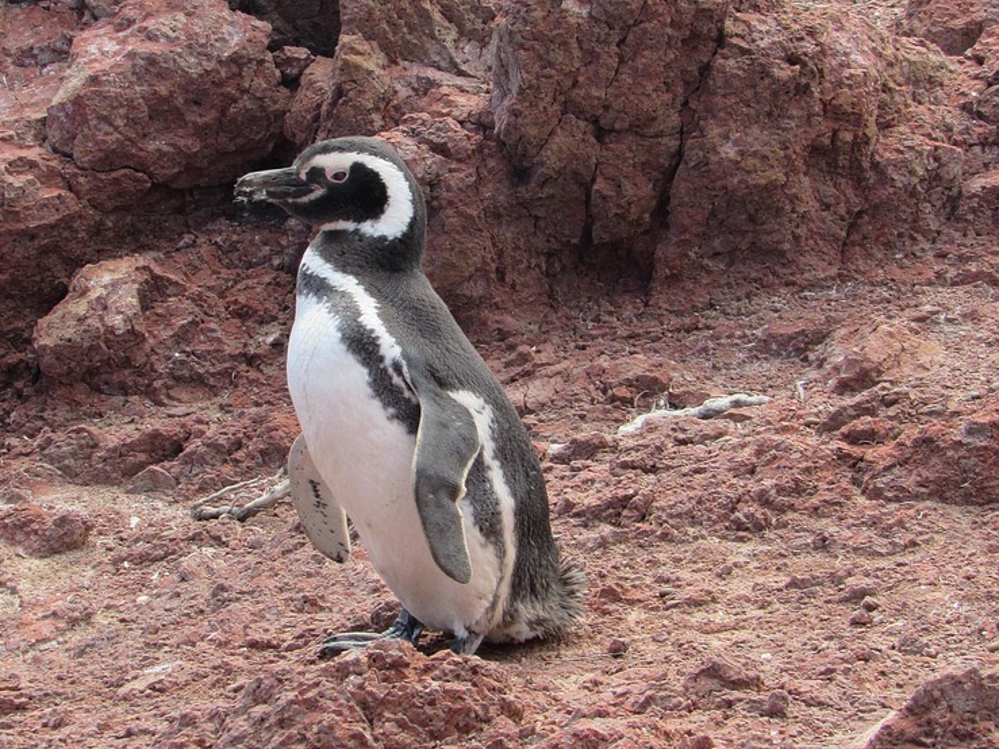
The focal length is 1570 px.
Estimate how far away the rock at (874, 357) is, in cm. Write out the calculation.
Edge pixels: (828, 387), (938, 348)
Real size ≈ 34.2 cm
Size in pixels = √((938 − 828)² + (387 − 348)²) = 117 px
Depth = focal length × real size / size in pixels = 1570 × 34.2 / 117 = 458.9 cm
